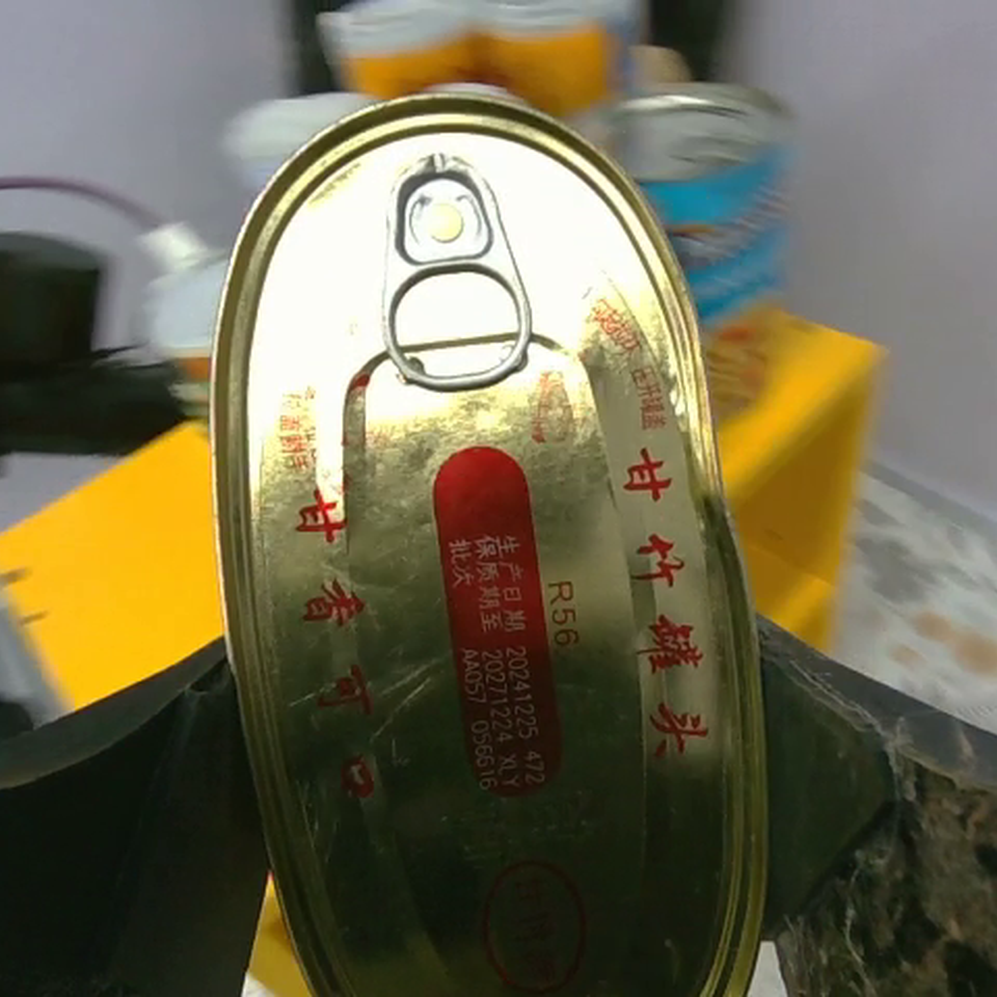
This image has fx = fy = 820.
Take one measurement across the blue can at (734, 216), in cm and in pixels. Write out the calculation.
Real span ≈ 10.4 cm
Edges: (684, 86), (780, 336)
Span in pixels = √((780 - 684)² + (336 - 86)²) = 268 px
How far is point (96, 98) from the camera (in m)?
0.675
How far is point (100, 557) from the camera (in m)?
0.347
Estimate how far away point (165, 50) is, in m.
0.689
